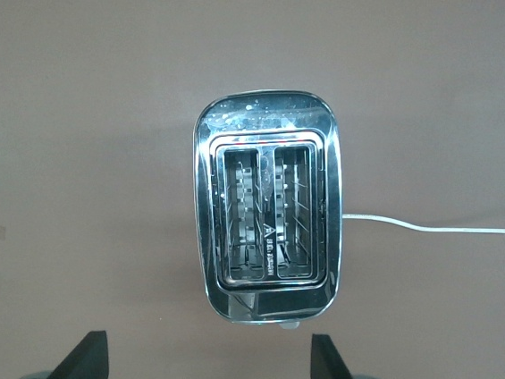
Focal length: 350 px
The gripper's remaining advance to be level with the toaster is 21.3 centimetres.
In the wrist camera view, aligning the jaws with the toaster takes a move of 4.8 centimetres right and 4.5 centimetres up.
